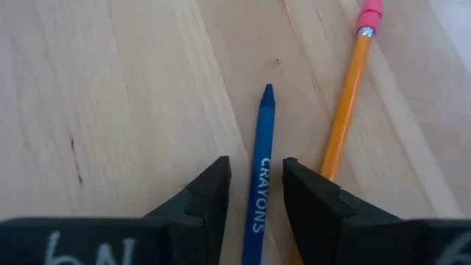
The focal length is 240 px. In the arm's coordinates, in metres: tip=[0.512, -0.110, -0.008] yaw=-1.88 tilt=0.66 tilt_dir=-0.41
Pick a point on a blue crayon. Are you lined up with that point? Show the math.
Blue crayon: at (259, 177)
Where the gripper would land, going straight down: (260, 172)
Error right in the picture ≈ 0.000 m
Error up in the picture ≈ -0.002 m
Picture right, in the arm's axes = (cos(yaw), sin(yaw)) = (cos(-1.88), sin(-1.88)) = (-0.304, -0.953)
Picture up, in the arm's axes = (-sin(yaw), cos(yaw)) = (0.953, -0.304)
Move = error right × picture right + error up × picture up = 0.000 × (-0.304, -0.953) + (-0.002) × (0.953, -0.304) = (-0.002, 0.001) m
New position = tip + move = (0.512, -0.110) + (-0.002, 0.001) = (0.510, -0.109) m
Length of the move = √((-0.002)² + 0.001²) = 0.002 m
Lined up (within 0.02 m)? 0.002 < 0.02, so yes
